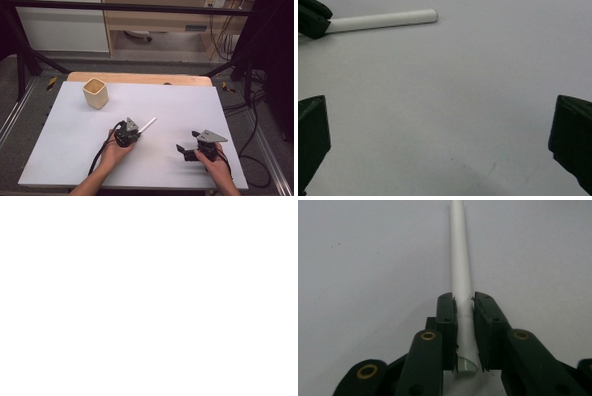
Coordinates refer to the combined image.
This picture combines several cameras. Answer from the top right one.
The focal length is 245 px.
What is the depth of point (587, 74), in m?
0.186
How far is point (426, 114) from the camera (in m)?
0.167
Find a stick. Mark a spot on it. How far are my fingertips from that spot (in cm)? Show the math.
Where the fingertips would meet: at (436, 102), depth ≈ 11.2 cm
Stick: at (382, 19), depth ≈ 24.2 cm
Ahead = object depth - fingertip depth = 24.2 - 11.2 = 13.0 cm
Right of the fingertips ≈ -4.3 cm
Down from the fingertips ≈ -7.5 cm
Straight-line distance = √(ahead² + right² + down²) = √(13.0² + (-4.3)² + (-7.5)²) = 15.6 cm
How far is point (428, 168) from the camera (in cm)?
14.1
